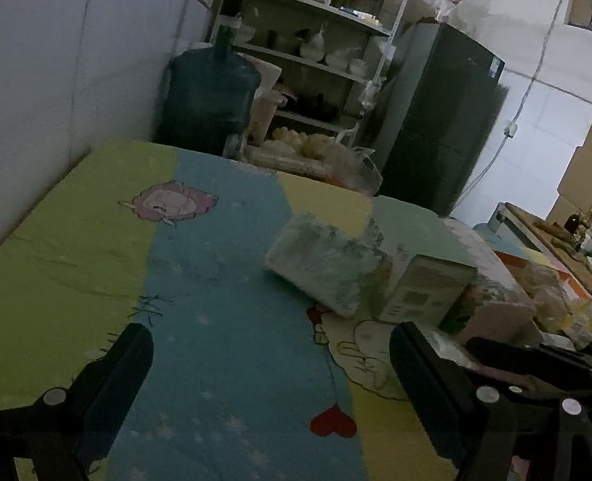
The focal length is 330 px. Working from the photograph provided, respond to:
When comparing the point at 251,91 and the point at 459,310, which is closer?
the point at 459,310

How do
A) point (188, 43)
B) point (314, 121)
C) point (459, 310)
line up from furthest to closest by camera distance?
1. point (314, 121)
2. point (188, 43)
3. point (459, 310)

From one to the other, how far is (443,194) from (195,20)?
6.191 ft

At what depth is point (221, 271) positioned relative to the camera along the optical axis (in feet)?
0.778

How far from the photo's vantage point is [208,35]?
1505mm

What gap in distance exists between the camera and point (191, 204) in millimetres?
300

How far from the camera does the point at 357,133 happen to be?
2.121 m

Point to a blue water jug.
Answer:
(210, 94)

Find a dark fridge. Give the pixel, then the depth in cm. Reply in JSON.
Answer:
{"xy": [439, 121], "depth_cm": 182.1}

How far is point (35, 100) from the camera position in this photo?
0.196 m

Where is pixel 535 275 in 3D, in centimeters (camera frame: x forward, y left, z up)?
(35.5, -31.9, -4.8)

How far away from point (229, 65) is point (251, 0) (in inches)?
50.38

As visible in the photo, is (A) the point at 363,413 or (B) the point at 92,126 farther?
(B) the point at 92,126

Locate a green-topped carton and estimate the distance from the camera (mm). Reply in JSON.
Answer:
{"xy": [426, 289], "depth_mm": 231}

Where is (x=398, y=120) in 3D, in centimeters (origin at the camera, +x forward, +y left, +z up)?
(185.0, -62.7, 71.9)

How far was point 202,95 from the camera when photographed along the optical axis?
816 millimetres

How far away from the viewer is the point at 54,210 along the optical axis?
0.224 meters

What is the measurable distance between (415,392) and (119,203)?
272 mm

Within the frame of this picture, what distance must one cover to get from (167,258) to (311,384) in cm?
13.5

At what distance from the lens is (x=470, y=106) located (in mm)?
1770

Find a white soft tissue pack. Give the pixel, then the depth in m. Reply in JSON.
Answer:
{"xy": [325, 263], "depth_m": 0.234}
